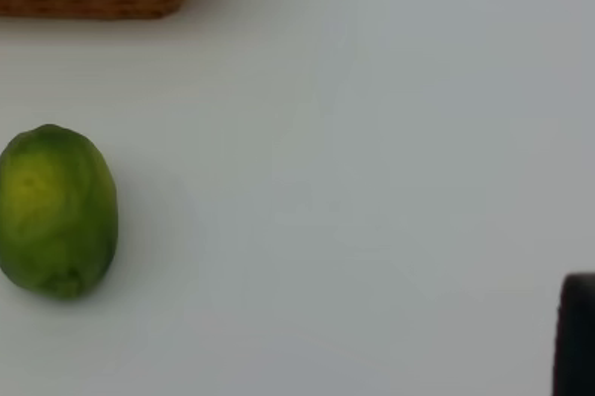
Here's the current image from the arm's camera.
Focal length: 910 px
* **fingertip-to-lime at (53, 208) distance:** 11 inches.
